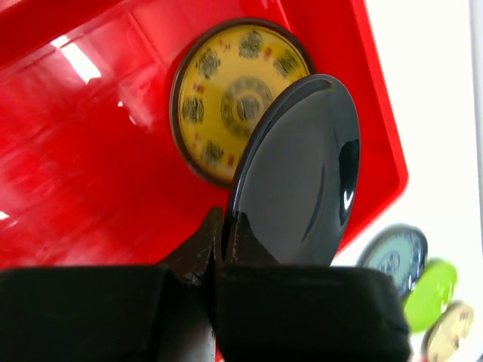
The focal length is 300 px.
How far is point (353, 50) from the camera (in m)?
0.23
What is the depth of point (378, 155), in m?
0.29
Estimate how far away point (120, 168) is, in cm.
24.4
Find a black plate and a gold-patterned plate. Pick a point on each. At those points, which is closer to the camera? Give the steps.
Black plate: pixel (298, 181), depth ≈ 17.5 cm
Gold-patterned plate: pixel (215, 94), depth ≈ 25.3 cm
Depths: 17.5 < 25.3
Answer: black plate
